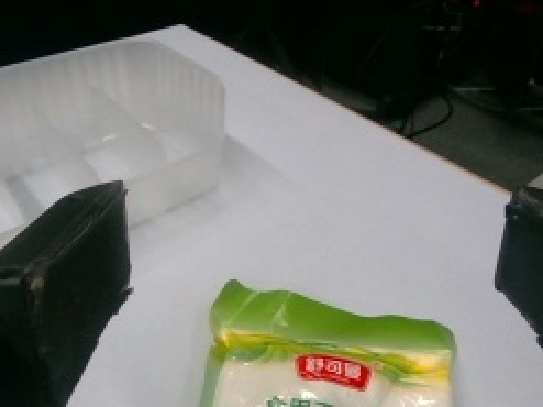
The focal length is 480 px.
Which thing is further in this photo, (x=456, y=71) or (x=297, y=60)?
(x=456, y=71)

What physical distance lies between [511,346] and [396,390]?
10.0cm

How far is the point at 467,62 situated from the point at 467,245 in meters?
1.904

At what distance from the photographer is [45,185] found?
0.405 m

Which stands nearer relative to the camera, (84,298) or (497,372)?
(84,298)

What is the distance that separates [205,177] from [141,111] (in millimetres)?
126

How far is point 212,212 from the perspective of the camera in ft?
1.288

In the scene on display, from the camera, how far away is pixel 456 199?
42.0 centimetres

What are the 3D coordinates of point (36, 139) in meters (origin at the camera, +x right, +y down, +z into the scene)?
(-0.206, -0.056, 0.413)

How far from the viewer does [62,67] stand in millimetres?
403

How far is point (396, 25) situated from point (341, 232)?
1.397 m

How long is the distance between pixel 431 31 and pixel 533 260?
5.996 feet

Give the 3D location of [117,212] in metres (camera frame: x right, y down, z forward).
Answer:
(-0.028, 0.002, 0.086)

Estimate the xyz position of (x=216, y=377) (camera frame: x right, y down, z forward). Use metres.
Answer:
(-0.029, 0.093, 0.258)

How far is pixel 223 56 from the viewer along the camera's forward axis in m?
0.635

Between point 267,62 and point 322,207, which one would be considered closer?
point 322,207

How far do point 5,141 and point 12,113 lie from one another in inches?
1.01

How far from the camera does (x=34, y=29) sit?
1.056 metres

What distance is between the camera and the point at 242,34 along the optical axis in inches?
62.31

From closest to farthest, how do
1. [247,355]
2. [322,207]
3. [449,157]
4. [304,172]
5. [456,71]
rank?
[247,355], [322,207], [304,172], [449,157], [456,71]

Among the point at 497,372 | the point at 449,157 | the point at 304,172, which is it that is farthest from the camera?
the point at 449,157

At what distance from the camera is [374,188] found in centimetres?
42.8

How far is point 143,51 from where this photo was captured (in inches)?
17.02
